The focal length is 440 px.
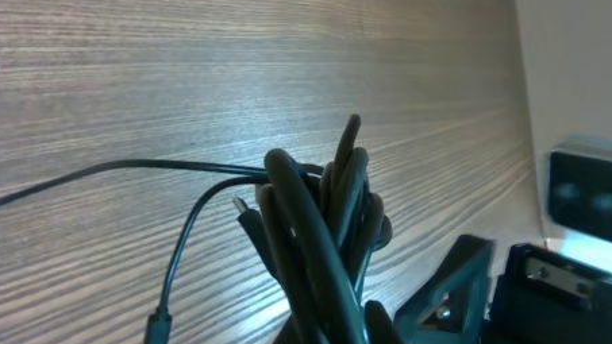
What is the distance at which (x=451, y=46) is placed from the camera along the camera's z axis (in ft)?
1.972

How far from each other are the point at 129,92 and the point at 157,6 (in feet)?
0.220

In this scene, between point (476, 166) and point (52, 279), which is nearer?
point (52, 279)

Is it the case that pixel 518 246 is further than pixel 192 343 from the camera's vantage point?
No

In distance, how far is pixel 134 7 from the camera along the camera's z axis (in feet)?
1.001

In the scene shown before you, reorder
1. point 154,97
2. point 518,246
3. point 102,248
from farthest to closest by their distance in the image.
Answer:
1. point 154,97
2. point 102,248
3. point 518,246

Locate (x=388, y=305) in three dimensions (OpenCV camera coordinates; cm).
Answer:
(9.3, 14.9, 48.5)

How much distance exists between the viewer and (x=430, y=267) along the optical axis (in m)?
0.544

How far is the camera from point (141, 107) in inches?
12.07

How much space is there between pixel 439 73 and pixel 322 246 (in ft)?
1.834

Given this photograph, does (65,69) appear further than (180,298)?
No

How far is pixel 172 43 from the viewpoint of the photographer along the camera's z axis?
1.059 feet

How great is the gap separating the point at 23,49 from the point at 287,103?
7.72 inches

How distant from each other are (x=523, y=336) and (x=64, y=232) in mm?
269

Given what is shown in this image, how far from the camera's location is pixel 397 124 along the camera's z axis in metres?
0.508

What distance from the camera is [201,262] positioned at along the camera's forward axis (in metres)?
0.333

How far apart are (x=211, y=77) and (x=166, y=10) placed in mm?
56

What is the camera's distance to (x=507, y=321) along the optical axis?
232 millimetres

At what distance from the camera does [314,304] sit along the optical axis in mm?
66

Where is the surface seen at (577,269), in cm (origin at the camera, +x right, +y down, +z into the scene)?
(13.6, 4.9, 20.8)

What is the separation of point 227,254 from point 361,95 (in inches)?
8.71

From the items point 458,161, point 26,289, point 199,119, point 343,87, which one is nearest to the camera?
point 26,289

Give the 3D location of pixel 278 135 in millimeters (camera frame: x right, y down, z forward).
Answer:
(-23, -32, 387)
